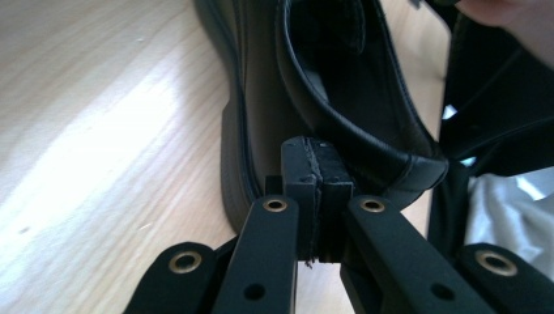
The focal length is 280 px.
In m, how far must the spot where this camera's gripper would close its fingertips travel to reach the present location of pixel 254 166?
0.058

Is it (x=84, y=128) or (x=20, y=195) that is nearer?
(x=20, y=195)

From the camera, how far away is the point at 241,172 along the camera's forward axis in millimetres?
166

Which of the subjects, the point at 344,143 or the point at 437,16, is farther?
the point at 437,16

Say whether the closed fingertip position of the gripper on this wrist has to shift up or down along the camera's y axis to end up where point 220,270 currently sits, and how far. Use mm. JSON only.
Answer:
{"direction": "down", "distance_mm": 22}

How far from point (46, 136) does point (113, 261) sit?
6.6 cm

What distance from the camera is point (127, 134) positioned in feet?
0.488

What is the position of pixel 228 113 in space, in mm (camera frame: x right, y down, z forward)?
(-32, -28, 184)

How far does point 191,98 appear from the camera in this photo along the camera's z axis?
0.175m

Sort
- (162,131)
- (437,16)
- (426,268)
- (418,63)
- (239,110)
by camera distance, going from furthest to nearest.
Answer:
1. (437,16)
2. (418,63)
3. (239,110)
4. (162,131)
5. (426,268)

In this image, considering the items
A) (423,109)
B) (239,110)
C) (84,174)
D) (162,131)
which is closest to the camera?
(84,174)

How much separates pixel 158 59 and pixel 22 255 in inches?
4.74

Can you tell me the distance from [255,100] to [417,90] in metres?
0.239

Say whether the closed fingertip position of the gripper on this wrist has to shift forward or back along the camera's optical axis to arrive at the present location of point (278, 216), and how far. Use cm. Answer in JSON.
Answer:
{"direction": "back", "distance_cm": 4.2}

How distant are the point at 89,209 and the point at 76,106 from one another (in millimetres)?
54

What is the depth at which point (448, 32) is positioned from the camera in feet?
1.398

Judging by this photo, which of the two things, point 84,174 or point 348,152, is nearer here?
point 348,152

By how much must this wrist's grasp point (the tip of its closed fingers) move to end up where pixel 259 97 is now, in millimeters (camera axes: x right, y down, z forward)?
(-19, -32, 34)

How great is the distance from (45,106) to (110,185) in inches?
1.93

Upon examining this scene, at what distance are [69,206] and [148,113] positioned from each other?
60 mm

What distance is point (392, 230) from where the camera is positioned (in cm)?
6.4

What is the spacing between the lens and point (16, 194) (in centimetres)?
11.8

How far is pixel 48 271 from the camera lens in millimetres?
114

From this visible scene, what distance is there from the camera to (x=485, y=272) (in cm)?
5.5

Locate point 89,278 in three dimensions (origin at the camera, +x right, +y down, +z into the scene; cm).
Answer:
(-8.0, 5.1, 11.9)

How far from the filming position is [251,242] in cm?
6.1

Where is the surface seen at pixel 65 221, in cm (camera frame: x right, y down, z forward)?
(-9.2, 2.8, 12.3)
